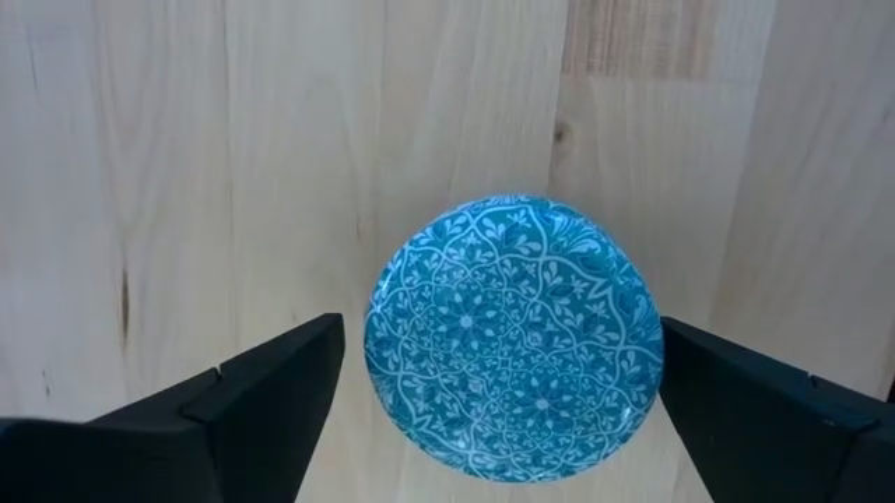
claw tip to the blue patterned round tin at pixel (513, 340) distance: 0.015 m.
